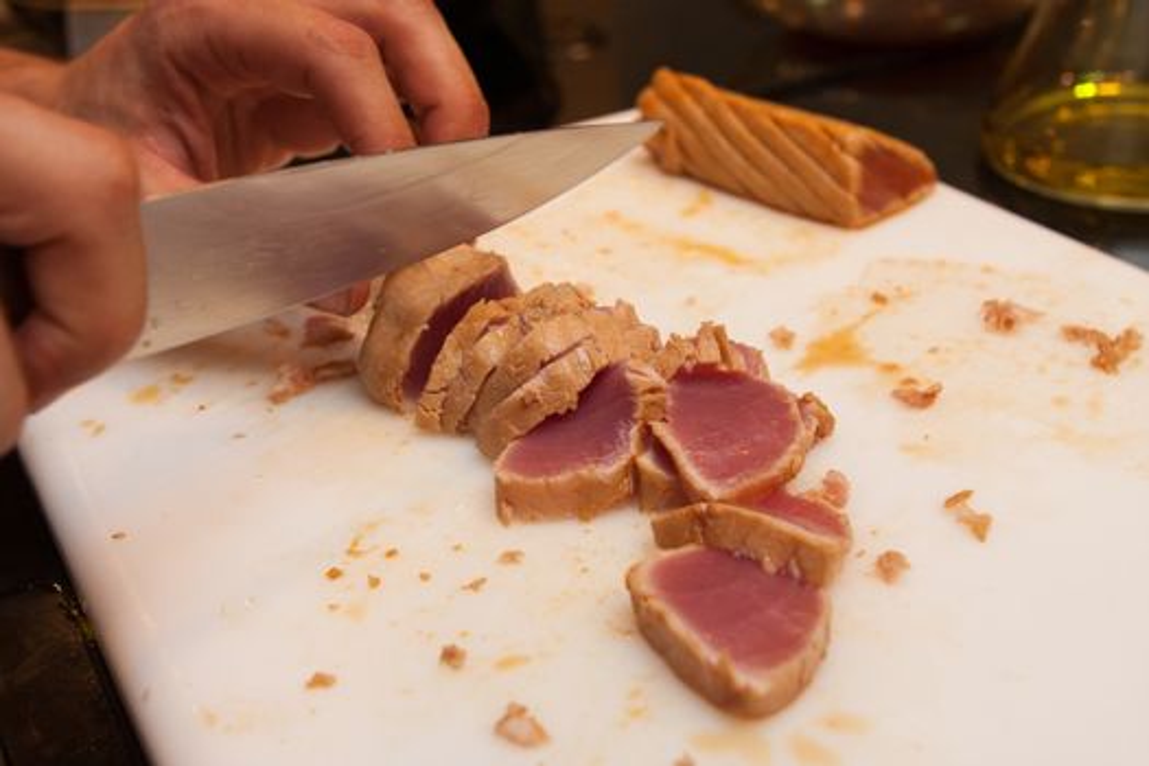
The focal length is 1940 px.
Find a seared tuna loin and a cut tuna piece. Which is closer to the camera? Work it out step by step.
Seared tuna loin: at (732, 627), depth ≈ 56.2 cm
Cut tuna piece: at (782, 154), depth ≈ 77.0 cm
Depths: 56.2 < 77.0
Closer to the camera: seared tuna loin
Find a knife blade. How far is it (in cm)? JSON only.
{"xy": [349, 224], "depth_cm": 64.2}
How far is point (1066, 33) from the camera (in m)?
0.82
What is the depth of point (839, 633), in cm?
57.7
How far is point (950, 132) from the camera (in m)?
0.90
